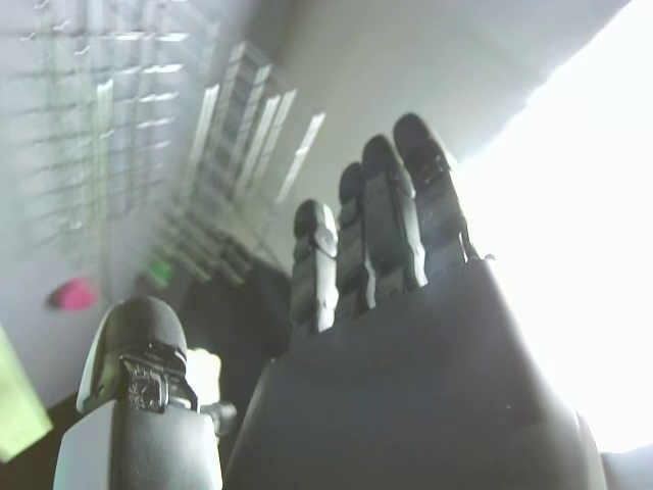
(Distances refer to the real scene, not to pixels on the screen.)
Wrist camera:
[INFO] straight-line distance the spot at pixel [184, 22] to the spot at pixel [554, 47]: 31.5 cm
[INFO] straight-line distance the spot at pixel [114, 277] to the spot at pixel [78, 337]: 12.6 cm
[INFO] straight-line distance the spot at pixel [574, 60] to the spot at pixel [615, 168]: 10.9 cm
[INFO] how much farther the spot at pixel [78, 337] is than the spot at pixel [615, 168]: 15.1 cm
[INFO] the spot at pixel [574, 60] depth estimate: 29.1 cm
[INFO] depth to the spot at pixel [184, 22]: 25.3 cm
[INFO] distance from camera to the spot at pixel [266, 265]: 52.8 cm
[INFO] the spot at pixel [114, 277] or the spot at pixel [554, 47] nearer camera: the spot at pixel [554, 47]
